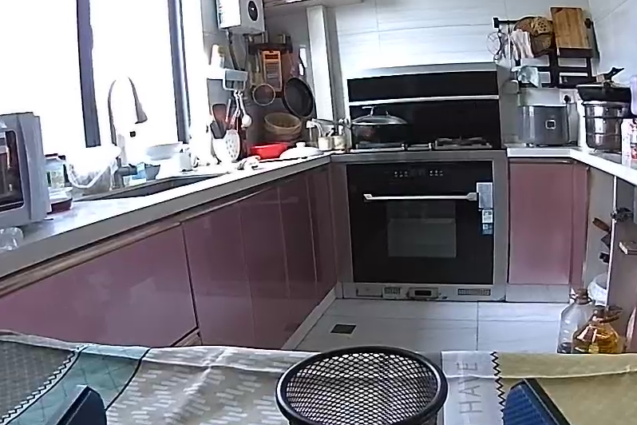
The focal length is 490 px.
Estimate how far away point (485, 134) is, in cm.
255.8
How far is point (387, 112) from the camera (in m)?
2.725
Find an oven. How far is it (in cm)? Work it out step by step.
Location: (423, 220)
Opposite edges: (348, 224), (506, 226)
Size in the image = sqrt((506 - 348)^2 + (226 - 224)^2) = 158 px
Physical size ≈ 81.8 cm
Depth = focal length * physical size / size in the image = 490 * 81.8 / 158 = 253.7 cm
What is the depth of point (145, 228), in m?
1.127
